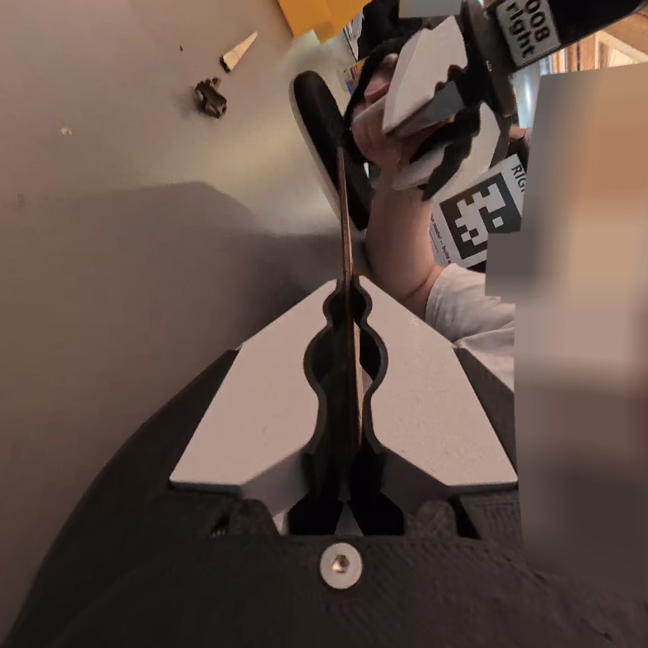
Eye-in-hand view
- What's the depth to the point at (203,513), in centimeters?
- 6.3 centimeters or so.
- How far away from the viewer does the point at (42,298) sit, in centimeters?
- About 10.8 centimeters from the camera.
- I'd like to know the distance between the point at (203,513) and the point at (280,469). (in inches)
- Close to 0.6 inches.
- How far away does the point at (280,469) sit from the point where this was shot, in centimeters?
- The depth is 6.9 centimeters.
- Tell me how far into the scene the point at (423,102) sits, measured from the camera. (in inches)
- That's 6.0 inches.
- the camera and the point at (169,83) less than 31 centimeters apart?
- Yep.
